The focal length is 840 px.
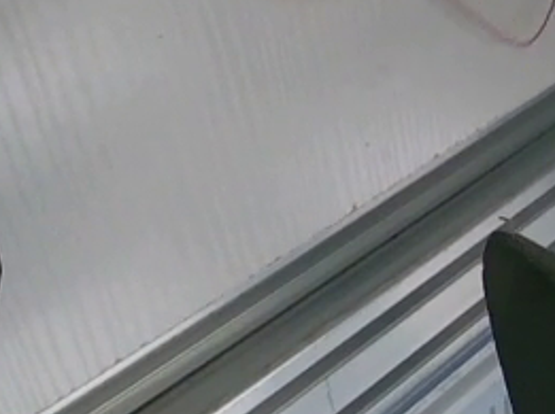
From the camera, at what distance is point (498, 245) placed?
14.9 cm

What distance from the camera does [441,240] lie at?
347mm

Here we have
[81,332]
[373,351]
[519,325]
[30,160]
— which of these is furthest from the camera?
[373,351]

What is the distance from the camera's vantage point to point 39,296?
0.765 ft

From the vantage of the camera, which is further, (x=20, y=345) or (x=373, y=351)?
(x=373, y=351)

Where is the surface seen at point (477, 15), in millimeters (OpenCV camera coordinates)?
(74, -73, 316)

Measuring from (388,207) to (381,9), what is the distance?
0.08m

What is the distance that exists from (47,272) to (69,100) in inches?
1.95

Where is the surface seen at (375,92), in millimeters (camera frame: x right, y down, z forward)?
(32, -40, 293)

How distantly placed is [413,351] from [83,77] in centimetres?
19.7

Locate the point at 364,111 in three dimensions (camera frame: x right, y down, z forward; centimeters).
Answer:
(2.8, -3.4, 29.3)

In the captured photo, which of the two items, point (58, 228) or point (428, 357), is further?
point (428, 357)

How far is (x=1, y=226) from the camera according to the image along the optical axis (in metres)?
0.22

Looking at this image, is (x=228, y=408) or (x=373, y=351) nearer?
(x=228, y=408)

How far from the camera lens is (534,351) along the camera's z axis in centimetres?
12.7

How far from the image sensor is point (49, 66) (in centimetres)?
21.3

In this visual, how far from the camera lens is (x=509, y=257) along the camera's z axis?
138mm

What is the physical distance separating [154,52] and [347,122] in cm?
8.4

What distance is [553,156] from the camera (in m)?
0.38

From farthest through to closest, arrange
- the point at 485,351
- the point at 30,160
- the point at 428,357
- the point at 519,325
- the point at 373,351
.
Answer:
the point at 485,351 → the point at 428,357 → the point at 373,351 → the point at 30,160 → the point at 519,325

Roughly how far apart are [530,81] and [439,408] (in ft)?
0.49

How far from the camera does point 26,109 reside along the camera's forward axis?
0.699ft

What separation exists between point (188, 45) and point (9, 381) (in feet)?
0.36
